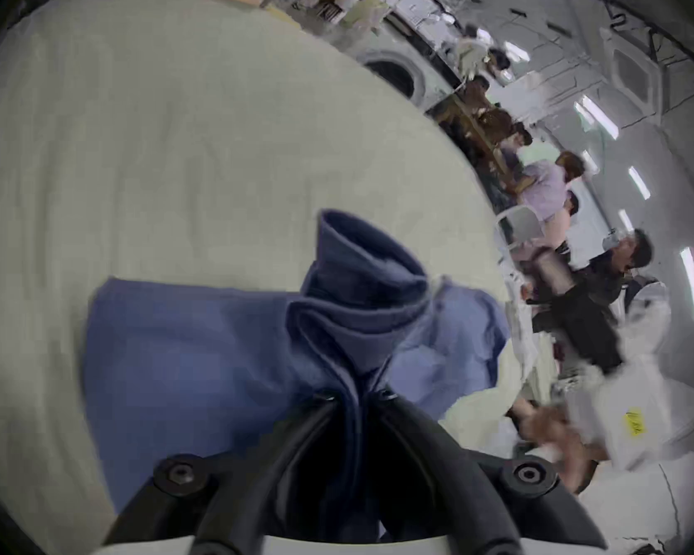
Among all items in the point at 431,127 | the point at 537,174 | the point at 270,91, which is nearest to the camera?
the point at 270,91

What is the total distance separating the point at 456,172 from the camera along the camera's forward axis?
2.323 feet

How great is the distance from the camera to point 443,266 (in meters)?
0.345

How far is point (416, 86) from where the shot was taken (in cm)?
95.8

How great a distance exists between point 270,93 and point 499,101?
7112mm

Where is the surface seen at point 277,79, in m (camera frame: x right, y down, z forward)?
(-0.098, -0.272, 0.243)

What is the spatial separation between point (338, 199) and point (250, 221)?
0.332 feet

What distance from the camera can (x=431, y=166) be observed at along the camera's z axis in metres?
0.520

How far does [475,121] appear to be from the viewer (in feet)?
4.104

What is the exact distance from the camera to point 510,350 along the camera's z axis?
19.14 inches

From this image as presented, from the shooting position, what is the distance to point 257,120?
194 millimetres

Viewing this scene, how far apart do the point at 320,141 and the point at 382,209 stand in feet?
0.365

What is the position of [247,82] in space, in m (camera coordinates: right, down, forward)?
(-0.120, -0.232, 0.203)

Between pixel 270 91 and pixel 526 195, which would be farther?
pixel 526 195

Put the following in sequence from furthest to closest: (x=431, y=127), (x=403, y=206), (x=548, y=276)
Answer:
(x=431, y=127) > (x=403, y=206) > (x=548, y=276)

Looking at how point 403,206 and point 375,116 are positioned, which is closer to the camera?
point 403,206

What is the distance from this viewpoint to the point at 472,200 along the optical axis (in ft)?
2.300

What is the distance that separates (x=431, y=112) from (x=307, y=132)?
4.379 ft

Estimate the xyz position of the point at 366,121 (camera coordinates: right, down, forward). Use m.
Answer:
(0.034, -0.282, 0.367)

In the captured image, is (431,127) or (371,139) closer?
(371,139)

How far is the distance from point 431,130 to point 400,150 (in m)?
0.538

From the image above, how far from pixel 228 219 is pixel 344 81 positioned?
0.471m

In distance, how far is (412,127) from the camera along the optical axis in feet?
1.905
